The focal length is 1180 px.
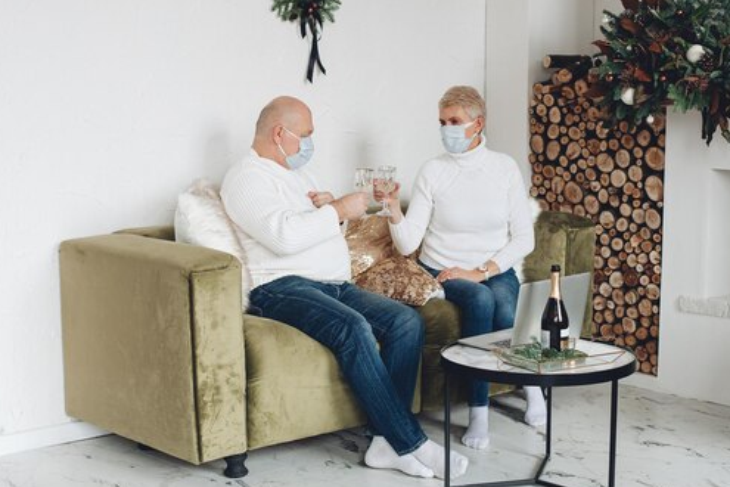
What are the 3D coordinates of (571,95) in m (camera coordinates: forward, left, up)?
(4.87, -0.86, 0.61)

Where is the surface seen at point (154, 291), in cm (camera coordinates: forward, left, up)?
(353, 63, -14)

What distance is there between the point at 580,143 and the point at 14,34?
2.32 m

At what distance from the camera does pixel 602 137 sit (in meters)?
4.79

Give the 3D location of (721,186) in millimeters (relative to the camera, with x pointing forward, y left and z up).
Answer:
(4456, -1354, 215)

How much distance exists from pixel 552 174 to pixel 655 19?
0.99 meters

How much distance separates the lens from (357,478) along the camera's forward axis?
142 inches

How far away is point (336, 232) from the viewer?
3886 mm

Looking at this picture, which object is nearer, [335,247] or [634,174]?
[335,247]

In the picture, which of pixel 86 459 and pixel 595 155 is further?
pixel 595 155

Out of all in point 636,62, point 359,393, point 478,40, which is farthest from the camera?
point 478,40

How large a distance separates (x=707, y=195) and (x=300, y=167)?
5.10ft

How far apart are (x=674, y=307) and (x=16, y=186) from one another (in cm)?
248

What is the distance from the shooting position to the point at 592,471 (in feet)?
12.1

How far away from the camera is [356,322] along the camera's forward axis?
362 centimetres

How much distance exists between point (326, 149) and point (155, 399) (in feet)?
4.86

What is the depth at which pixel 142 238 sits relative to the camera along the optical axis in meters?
3.81

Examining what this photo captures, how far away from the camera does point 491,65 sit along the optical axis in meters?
5.25

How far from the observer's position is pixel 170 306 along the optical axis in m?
3.46

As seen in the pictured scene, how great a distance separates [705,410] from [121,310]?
217 centimetres

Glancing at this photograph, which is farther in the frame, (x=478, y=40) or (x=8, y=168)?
(x=478, y=40)

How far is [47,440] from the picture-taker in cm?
400

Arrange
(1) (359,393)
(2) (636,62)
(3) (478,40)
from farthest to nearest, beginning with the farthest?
(3) (478,40) > (2) (636,62) > (1) (359,393)
